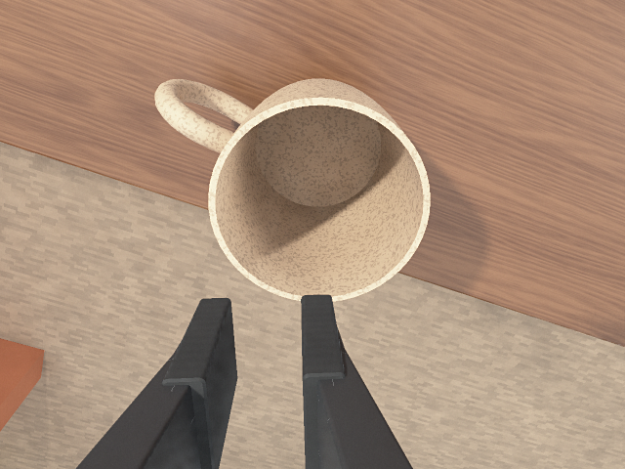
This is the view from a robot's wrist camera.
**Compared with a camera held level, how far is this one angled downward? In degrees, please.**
63

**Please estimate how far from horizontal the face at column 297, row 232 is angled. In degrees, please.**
86

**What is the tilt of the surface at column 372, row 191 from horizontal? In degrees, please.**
83

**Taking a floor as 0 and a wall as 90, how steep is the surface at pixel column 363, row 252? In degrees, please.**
88

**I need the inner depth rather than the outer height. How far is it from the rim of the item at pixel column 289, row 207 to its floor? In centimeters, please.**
9

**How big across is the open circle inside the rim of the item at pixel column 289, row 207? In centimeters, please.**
8

